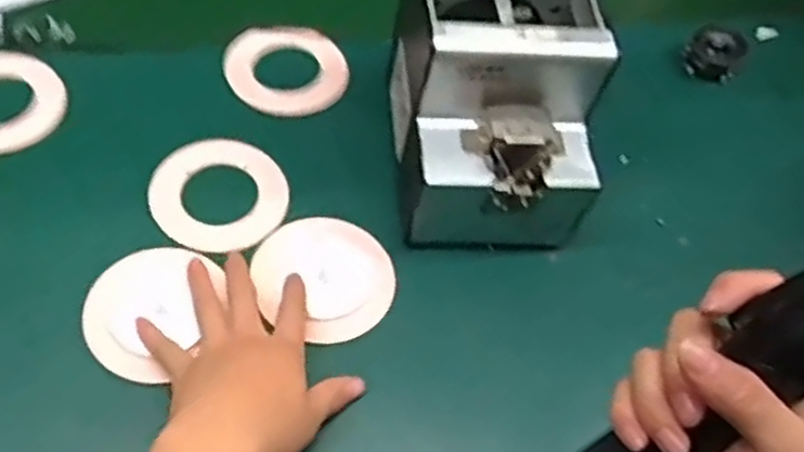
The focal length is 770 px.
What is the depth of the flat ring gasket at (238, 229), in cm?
58.7
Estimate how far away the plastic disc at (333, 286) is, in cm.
55.6
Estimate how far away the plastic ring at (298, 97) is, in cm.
66.5
